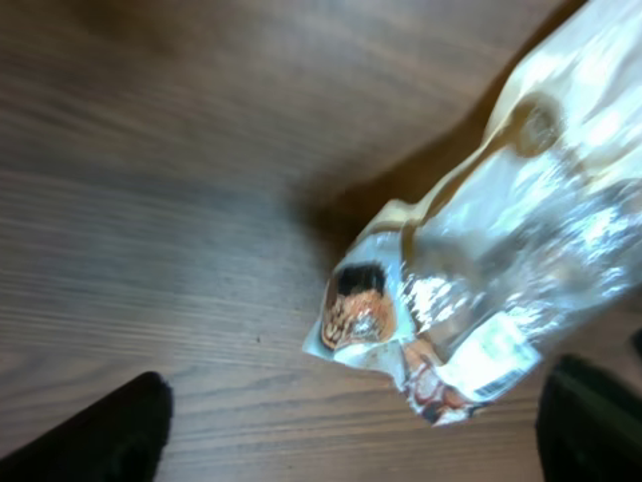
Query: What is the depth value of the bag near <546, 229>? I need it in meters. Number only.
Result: 0.169
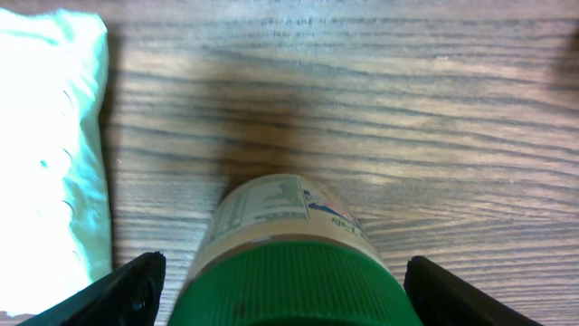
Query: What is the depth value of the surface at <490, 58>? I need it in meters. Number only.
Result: 0.123
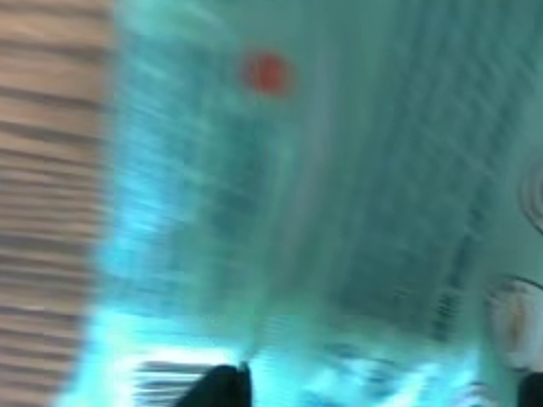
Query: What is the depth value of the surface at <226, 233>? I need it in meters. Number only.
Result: 0.121
